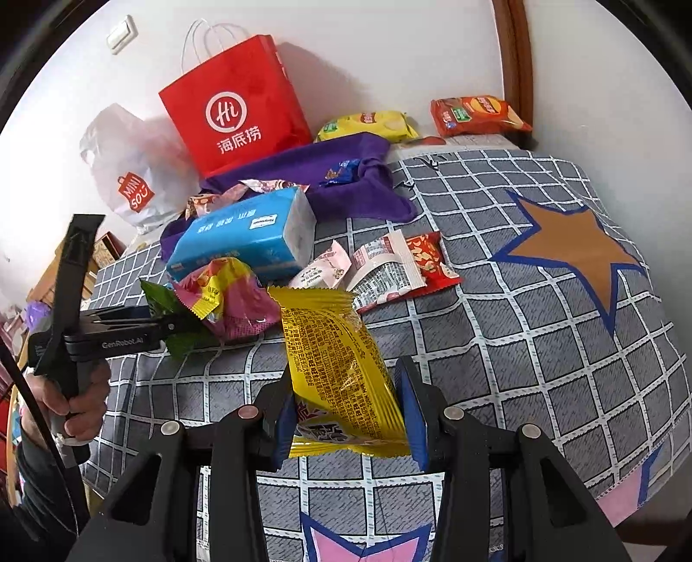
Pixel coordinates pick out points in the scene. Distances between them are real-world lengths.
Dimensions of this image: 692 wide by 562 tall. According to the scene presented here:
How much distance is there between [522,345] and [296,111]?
0.517 metres

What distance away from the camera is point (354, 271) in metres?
0.207

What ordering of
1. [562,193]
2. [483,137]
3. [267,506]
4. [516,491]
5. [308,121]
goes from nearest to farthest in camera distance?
[516,491]
[267,506]
[562,193]
[483,137]
[308,121]

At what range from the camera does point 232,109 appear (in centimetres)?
35.6

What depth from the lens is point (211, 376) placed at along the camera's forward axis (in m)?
0.191

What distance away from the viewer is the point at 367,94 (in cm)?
43.6

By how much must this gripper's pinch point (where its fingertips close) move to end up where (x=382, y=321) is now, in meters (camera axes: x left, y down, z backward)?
(-0.022, -0.016, -0.068)

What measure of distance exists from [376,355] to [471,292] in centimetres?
12.0

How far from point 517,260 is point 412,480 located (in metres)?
0.188

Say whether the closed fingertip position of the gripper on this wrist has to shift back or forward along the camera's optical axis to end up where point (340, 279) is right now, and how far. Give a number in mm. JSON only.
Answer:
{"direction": "forward", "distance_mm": 77}

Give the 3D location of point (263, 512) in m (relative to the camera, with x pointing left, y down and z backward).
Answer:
(0.059, 0.146, -0.126)

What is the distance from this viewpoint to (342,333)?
10.3 centimetres

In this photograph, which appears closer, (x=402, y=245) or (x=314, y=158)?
(x=402, y=245)

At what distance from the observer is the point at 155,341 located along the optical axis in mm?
160

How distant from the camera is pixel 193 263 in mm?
235

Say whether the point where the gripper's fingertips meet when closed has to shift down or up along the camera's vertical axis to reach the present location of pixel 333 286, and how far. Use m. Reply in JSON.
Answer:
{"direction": "up", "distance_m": 0.042}

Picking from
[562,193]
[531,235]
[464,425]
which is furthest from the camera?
[562,193]

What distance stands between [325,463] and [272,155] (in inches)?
18.82

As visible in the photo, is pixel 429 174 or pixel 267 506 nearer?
pixel 267 506

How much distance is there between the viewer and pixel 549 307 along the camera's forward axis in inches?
6.27

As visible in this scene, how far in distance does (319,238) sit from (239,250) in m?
0.091

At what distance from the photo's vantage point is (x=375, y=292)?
200 mm

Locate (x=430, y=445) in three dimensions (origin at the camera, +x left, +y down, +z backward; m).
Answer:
(-0.023, 0.044, -0.066)

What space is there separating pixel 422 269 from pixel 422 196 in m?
0.128

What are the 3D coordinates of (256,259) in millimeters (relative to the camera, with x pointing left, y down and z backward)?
(86, -31, -231)

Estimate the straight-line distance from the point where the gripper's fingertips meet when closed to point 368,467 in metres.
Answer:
0.070
